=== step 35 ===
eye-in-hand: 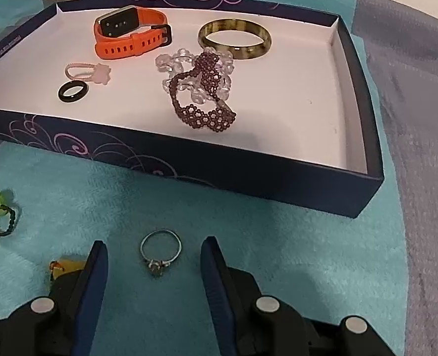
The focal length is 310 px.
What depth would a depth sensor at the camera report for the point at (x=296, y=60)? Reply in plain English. 22.7 cm or so.
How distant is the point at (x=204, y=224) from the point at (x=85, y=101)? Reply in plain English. 12.4 cm
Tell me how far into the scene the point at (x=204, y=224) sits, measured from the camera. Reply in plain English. I'd say 13.8 cm.
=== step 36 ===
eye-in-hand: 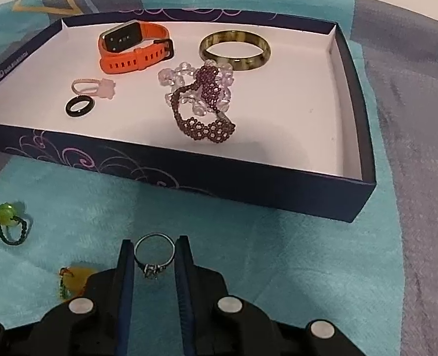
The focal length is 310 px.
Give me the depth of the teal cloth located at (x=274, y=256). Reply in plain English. About 13.7 cm.
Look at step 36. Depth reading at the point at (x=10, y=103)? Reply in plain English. 21.4 cm from the camera.
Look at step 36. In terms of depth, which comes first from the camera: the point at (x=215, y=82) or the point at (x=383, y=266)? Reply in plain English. The point at (x=383, y=266) is the nearer one.
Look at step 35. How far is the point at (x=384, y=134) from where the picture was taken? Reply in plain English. Roughly 18.2 cm from the viewpoint.
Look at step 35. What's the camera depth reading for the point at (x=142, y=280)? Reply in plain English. 12.0 cm, roughly.
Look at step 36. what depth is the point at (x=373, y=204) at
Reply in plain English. The point at (x=373, y=204) sits about 15.5 cm away.
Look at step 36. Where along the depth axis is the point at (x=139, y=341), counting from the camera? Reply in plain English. The camera is 11.1 cm from the point at (x=139, y=341).
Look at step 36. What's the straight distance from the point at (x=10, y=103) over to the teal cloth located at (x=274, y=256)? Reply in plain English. Just about 24.2 cm.
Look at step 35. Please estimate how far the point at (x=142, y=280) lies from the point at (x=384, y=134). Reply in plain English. Roughly 17.2 cm in a straight line.
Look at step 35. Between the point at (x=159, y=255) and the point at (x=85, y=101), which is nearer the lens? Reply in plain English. The point at (x=159, y=255), it seems.
